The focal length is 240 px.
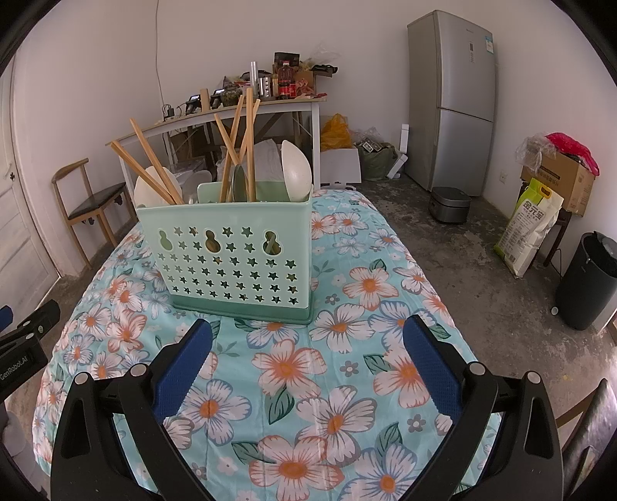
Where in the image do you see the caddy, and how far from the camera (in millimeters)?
(231, 258), 221 millimeters

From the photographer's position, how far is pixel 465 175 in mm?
1604

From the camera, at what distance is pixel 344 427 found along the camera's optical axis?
0.159m

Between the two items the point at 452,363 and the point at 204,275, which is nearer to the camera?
the point at 452,363

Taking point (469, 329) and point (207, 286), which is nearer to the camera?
point (207, 286)

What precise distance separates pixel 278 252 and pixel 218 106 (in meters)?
1.455

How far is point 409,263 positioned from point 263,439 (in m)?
0.295

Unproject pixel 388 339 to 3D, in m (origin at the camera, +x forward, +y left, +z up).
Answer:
(0.225, -0.086, -0.088)

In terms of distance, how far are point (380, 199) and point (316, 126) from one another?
0.943 m

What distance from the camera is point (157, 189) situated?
179 mm

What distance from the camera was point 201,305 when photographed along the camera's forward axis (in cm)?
26.3

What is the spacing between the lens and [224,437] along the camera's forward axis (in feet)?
0.487

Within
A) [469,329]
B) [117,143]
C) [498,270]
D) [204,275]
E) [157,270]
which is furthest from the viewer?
[498,270]

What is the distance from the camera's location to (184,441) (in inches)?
5.42

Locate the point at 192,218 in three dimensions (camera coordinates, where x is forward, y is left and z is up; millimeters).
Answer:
(196, 102, 33)

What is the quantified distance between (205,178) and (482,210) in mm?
2071

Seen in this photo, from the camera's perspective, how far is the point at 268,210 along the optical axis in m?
0.185

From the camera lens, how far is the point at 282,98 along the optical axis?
1185mm
